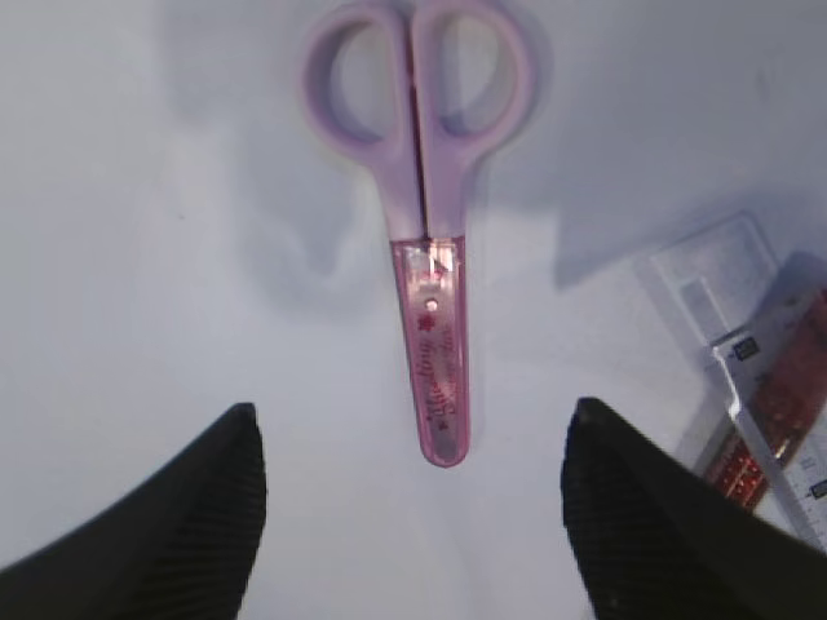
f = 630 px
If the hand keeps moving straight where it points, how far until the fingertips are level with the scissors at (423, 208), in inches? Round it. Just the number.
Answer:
2
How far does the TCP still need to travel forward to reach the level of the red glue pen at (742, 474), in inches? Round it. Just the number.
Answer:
1
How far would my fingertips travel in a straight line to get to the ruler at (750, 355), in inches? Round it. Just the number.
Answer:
3
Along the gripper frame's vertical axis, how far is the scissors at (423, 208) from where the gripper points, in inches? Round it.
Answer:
up: 1
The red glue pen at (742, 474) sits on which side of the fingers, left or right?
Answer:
right
